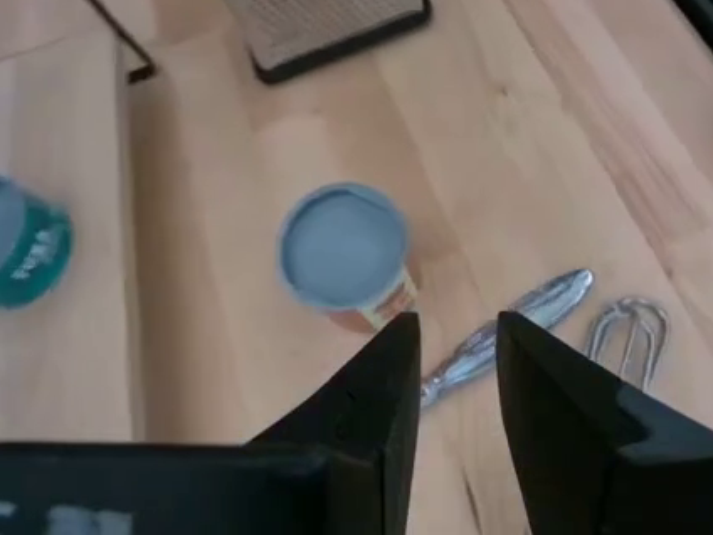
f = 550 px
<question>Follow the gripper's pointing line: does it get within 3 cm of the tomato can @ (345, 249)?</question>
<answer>no</answer>
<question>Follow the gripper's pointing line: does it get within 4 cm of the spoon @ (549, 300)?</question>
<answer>no</answer>
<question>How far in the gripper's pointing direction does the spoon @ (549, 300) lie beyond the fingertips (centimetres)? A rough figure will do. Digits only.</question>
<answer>16</answer>
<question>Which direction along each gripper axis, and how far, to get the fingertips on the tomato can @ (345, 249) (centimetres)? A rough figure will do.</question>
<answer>left: 4 / down: 4 / forward: 14</answer>
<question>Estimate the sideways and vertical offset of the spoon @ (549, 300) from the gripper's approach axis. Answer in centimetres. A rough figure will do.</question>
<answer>right: 6 / down: 7</answer>
